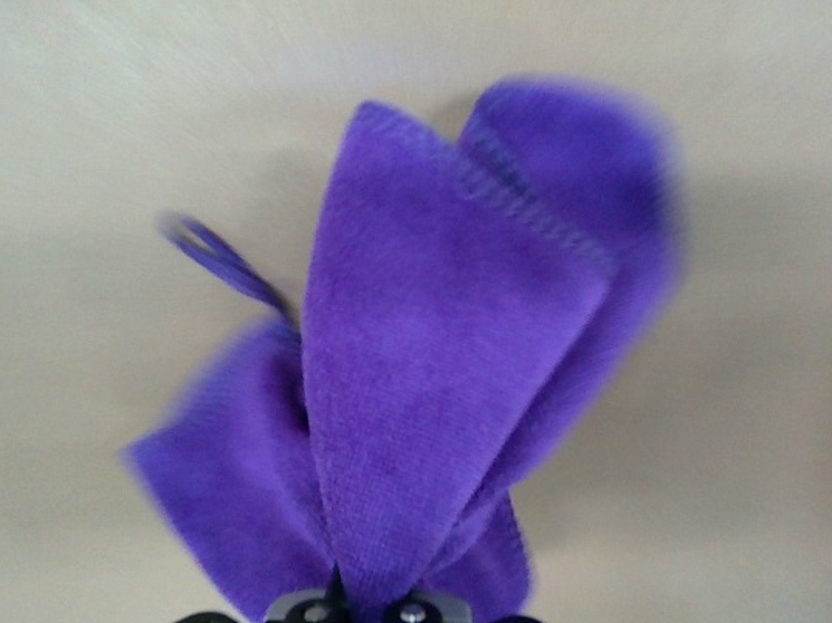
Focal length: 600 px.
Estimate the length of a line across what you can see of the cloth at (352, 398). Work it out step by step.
Actual span ~ 18.4 cm
Edge pixels: (250, 618), (499, 84)
Apparent span = sqrt((499 - 250)**2 + (618 - 84)**2) = 589 px
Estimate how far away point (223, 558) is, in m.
0.20
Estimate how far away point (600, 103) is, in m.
0.18
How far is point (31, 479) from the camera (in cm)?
23.2
